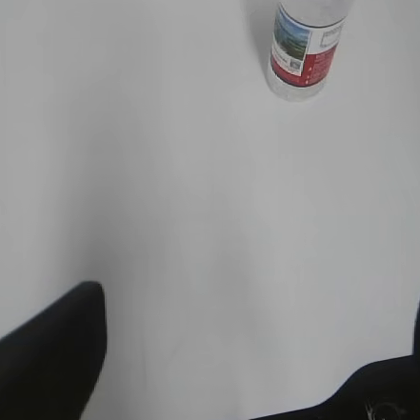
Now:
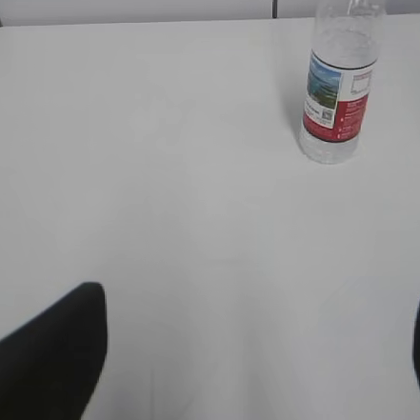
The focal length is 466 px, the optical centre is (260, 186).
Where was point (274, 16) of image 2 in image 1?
out of view
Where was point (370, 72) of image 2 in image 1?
[340, 26]
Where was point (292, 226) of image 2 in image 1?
[261, 177]
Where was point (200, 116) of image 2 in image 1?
[161, 44]
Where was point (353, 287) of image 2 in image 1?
[317, 239]
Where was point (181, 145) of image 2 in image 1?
[144, 83]
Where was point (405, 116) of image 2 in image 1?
[380, 36]
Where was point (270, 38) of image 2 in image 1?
out of view
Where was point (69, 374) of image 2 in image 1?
on the gripper
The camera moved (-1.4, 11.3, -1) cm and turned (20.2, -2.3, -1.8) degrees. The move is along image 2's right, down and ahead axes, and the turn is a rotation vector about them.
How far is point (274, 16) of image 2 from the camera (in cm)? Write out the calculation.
Match in image 1: out of view, so can't triangulate
Estimated depth: about 74.8 cm
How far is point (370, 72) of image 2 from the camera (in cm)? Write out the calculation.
Match in image 1: (340, 26)
Lens distortion: small
Corrected for the turn = (340, 26) rotated by (-20.2, 2.3, 1.8) degrees = (357, 198)
Disparity in y = 198 - 72 = 126 px
Pixels from centre = 198 - 186 = 12 px
Depth = (focal length * move down - pixels from centre * move ahead) / disparity = (466 * 11.3 - 12 * (-1)) / 126 = (5265.8 - (-12)) / 126 = 5277.8 / 126 = 41.9 cm
